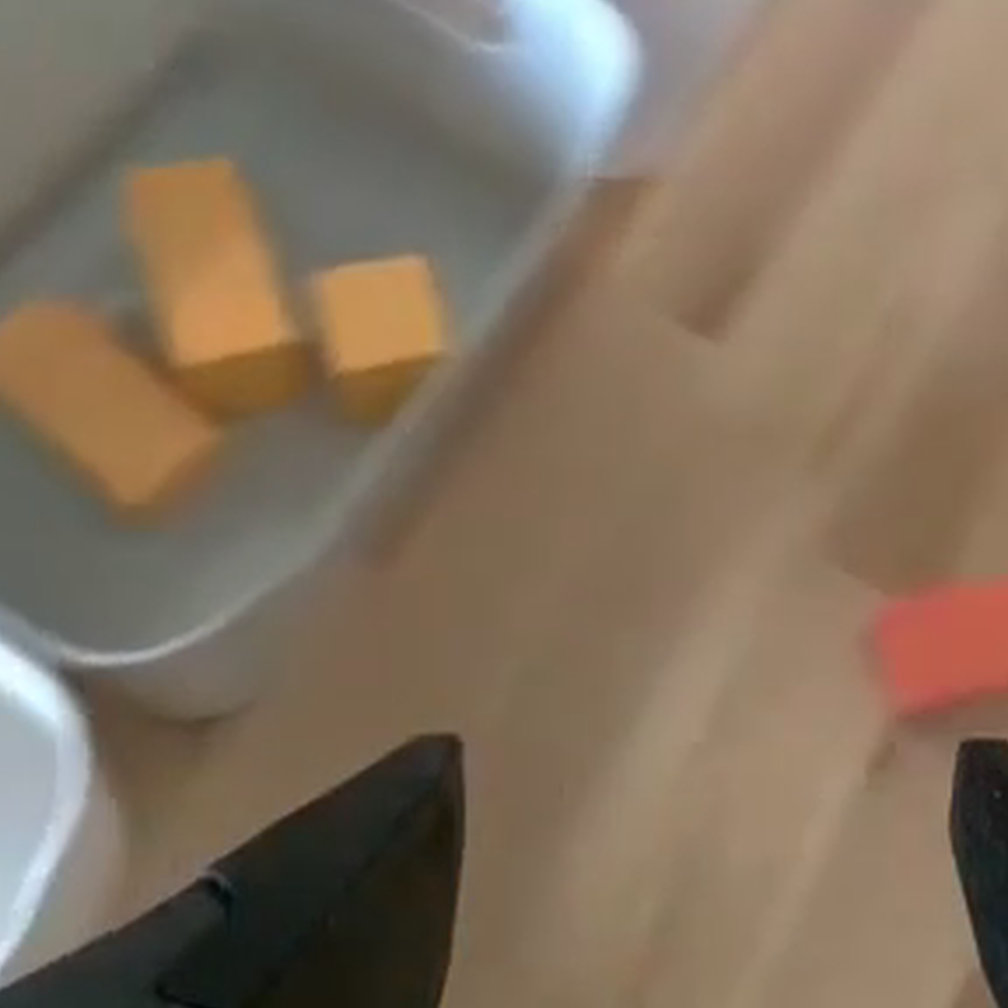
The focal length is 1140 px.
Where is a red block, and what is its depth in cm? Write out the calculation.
Position in the image: (985, 638)
Edge pixels: (976, 583), (1003, 692)
Span in the image = √((1003 − 976)² + (692 − 583)²) = 112 px
Real span ≈ 3.0 cm
Distance from the camera = focal length × real span / span in the image = 1140 × 3.0 / 112 = 30.5 cm
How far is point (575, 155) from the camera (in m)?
0.297
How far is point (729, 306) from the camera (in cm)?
33.8
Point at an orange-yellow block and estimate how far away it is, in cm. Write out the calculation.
Position in the image: (232, 337)
Edge pixels: (171, 165), (256, 410)
Span in the image = √((256 − 171)² + (410 − 165)²) = 259 px
Real span ≈ 6.6 cm
Distance from the camera = focal length × real span / span in the image = 1140 × 6.6 / 259 = 29.1 cm
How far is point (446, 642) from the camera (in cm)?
29.0
